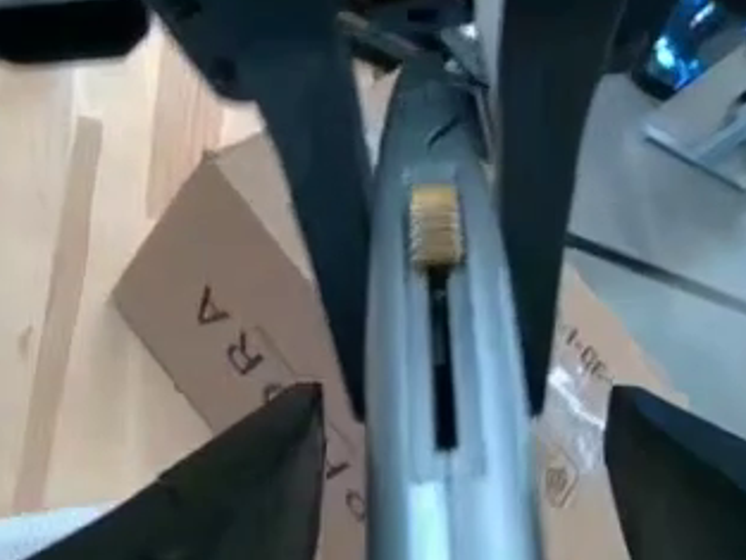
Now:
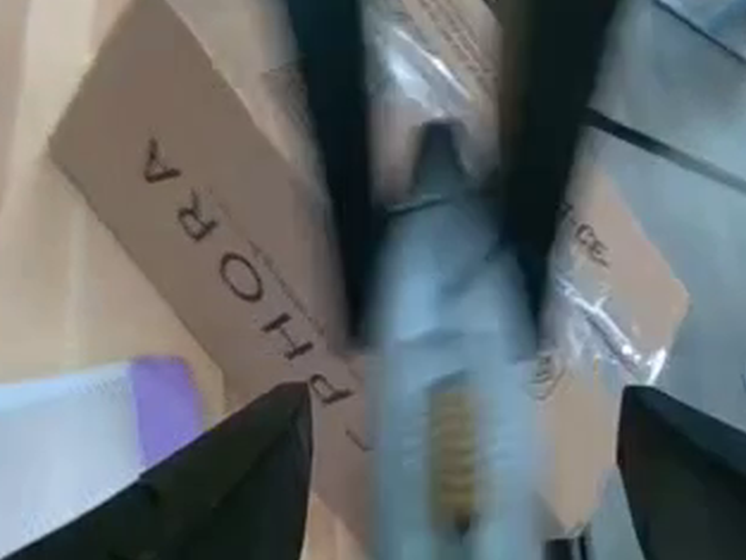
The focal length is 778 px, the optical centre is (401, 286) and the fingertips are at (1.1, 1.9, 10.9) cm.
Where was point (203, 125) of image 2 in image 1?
[253, 273]
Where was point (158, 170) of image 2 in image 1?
[210, 313]
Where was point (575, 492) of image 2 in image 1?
out of view
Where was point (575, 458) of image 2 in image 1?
[590, 559]
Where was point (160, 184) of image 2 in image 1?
[212, 325]
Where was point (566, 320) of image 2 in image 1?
[575, 430]
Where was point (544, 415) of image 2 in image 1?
[559, 521]
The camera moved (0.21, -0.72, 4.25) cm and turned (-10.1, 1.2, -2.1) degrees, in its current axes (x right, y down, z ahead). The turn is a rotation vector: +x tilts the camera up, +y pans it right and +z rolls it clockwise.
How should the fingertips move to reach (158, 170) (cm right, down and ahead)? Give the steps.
In image 1: (210, 313)
Lens distortion: small
Without the rotation = (210, 313) rotated by (10.1, -1.2, 2.1) degrees = (192, 167)
Disparity in x = 192 − 158 = 34 px
Pixels from centre = 192 − 401 = -209 px
Depth = (focal length × move right − pixels from centre × move ahead) / disparity = (778 × 0.21 − (-209) × 4.25) / 34 = (163.38 − (-888.25)) / 34 = 1051.63 / 34 = 30.9 cm
Right of the camera = (x − centre x) × depth / focal length = (158 − 401) × 30.9 / 778 = -9.7 cm
Down from the camera = (y − centre y) × depth / focal length = (170 − 286) × 30.9 / 778 = -4.6 cm
Offset = (right, down, depth) − fingertips = (-9.7, -4.6, 30.9) − (1.1, 1.9, 10.9) = (-10.8, -6.5, 20.0) cm
Between the fingers? no
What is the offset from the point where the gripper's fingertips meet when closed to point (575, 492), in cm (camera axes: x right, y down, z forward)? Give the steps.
In image 1: out of view, so can't triangulate
Estimated depth ≈ 29.9 cm
Right of the camera = (x − centre x) × depth / focal length = (575 − 401) × 29.9 / 778 = 6.7 cm
Down from the camera = (y − centre y) × depth / focal length = (492 − 286) × 29.9 / 778 = 7.9 cm
Offset = (right, down, depth) − fingertips = (6.7, 7.9, 29.9) − (1.1, 1.9, 10.9) = (5.6, 6.0, 19.0) cm
Between the fingers? no
